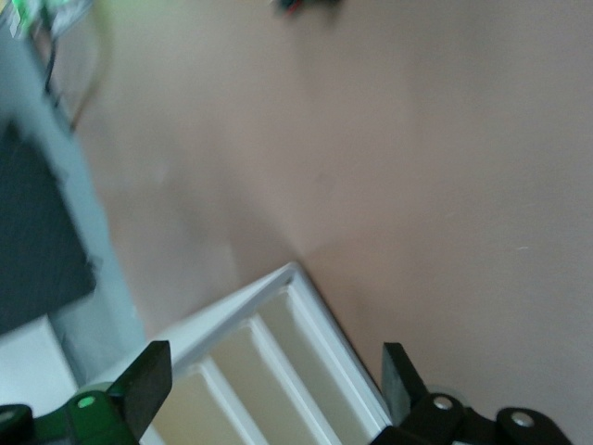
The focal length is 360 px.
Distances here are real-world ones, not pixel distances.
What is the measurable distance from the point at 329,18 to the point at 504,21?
13.7 centimetres

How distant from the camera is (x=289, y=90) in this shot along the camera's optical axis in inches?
13.92

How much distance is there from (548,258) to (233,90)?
33.9 cm

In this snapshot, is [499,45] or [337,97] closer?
[499,45]

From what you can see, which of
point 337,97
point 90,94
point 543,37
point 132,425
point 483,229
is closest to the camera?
point 132,425

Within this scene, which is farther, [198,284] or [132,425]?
[198,284]

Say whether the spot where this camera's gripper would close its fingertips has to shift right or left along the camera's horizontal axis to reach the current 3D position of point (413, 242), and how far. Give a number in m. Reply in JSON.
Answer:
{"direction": "right", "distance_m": 0.117}

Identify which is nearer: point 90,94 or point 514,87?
point 514,87

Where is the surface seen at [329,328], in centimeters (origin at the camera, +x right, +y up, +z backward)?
(3.5, -11.8, -41.4)

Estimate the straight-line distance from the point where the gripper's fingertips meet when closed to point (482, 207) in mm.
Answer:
216

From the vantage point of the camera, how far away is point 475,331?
0.331 meters

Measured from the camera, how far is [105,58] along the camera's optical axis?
1.656 ft

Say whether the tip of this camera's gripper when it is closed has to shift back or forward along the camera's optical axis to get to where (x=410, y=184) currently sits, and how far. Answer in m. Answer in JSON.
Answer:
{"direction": "forward", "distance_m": 0.153}

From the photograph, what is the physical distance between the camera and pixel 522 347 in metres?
0.311

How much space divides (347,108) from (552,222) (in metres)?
0.188

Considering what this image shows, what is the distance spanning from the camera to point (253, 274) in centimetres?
48.4

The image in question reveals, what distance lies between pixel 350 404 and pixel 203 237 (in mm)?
295

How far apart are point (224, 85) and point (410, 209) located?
0.794ft

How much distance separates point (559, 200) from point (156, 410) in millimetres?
286

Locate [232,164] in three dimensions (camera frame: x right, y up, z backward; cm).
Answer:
(-8.1, 7.5, -43.5)

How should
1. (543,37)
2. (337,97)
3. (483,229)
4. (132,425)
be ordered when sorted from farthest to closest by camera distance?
1. (337,97)
2. (483,229)
3. (543,37)
4. (132,425)

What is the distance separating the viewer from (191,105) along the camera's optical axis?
0.439 meters

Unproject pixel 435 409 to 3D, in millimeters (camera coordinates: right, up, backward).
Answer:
(39, -52, -102)

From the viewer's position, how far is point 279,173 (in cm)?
39.8

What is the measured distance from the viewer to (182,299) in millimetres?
616

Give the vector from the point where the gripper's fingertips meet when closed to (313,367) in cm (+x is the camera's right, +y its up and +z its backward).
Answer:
(2.7, -9.8, -24.4)

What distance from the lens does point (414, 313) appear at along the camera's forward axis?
361 mm
